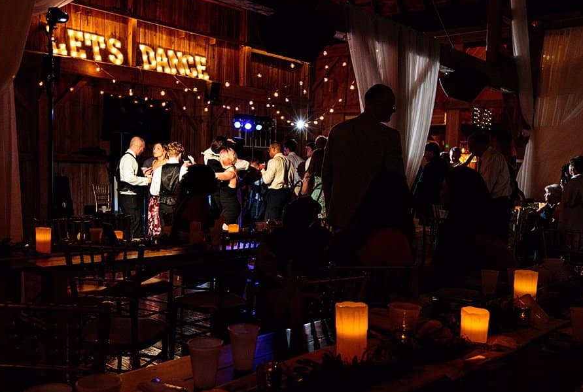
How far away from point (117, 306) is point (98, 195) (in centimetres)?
644

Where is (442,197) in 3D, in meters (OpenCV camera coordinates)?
(1.15, 0.01, 4.19)

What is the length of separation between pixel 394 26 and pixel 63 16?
3.42 metres

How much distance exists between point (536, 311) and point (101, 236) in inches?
113

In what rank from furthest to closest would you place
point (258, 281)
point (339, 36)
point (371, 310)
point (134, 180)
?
1. point (134, 180)
2. point (339, 36)
3. point (258, 281)
4. point (371, 310)

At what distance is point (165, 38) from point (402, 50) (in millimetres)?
6726

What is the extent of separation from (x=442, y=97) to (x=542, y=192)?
13.8ft

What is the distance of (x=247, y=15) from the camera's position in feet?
40.3

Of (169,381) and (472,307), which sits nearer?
(169,381)

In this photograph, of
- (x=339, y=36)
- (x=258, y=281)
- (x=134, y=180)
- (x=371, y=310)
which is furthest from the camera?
(x=134, y=180)

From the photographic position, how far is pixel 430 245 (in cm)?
873

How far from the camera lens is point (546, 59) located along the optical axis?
31.6ft

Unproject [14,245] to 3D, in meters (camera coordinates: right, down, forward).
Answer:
(-1.77, 0.32, 3.59)

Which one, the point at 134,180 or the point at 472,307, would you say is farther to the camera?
the point at 134,180

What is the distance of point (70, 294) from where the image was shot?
12.1 feet

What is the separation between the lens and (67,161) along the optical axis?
385 inches

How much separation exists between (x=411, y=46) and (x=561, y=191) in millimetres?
2875

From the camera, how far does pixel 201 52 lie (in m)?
11.8

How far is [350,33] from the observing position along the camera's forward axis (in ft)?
17.7

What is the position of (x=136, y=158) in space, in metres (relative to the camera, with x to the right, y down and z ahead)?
(-2.12, -0.51, 7.67)

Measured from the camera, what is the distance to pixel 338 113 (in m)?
14.0

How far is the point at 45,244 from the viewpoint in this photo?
3.56 m

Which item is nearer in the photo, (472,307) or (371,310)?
(472,307)
